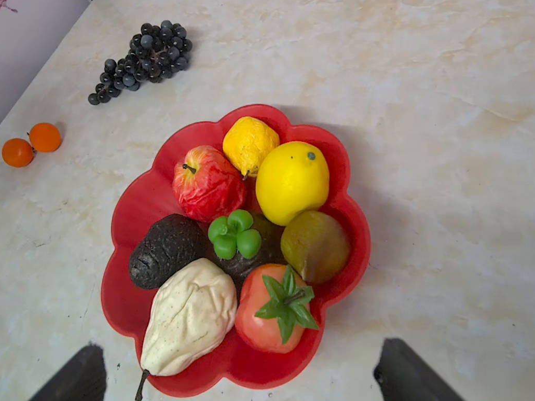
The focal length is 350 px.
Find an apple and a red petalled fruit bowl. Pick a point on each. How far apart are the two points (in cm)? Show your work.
Apple: at (208, 186), depth ≈ 32.7 cm
Red petalled fruit bowl: at (260, 370), depth ≈ 25.4 cm
Offset in the image plane ≈ 12.9 cm
Depth offset = 32.7 − 25.4 = 7.3 cm
Total distance = √(offset in the image plane² + depth offset²) = √(12.9² + 7.3²) = 14.8 cm
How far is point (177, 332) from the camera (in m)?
0.265
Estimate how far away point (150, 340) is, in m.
0.271
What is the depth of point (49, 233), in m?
0.469
